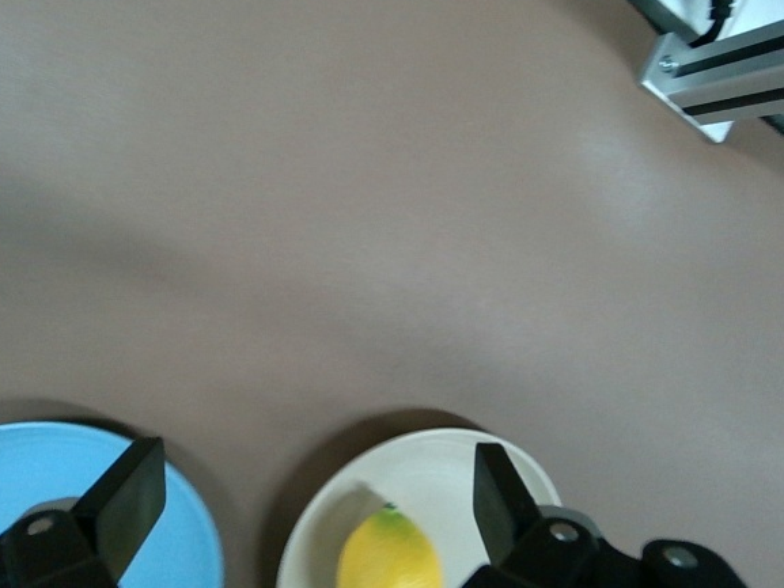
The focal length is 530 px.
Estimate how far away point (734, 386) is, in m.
0.42
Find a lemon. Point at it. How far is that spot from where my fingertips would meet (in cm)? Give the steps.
Where the fingertips would meet: pixel (320, 466), depth ≈ 16.4 cm
Lemon: pixel (386, 553), depth ≈ 30.4 cm
Forward = object depth − fingertip depth = 30.4 − 16.4 = 14.0 cm
Right of the fingertips ≈ 3.0 cm
Down from the fingertips ≈ 10.4 cm
Straight-line distance = √(forward² + right² + down²) = √(14.0² + 3.0² + 10.4²) = 17.7 cm
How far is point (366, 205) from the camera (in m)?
0.33
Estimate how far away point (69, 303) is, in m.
0.29
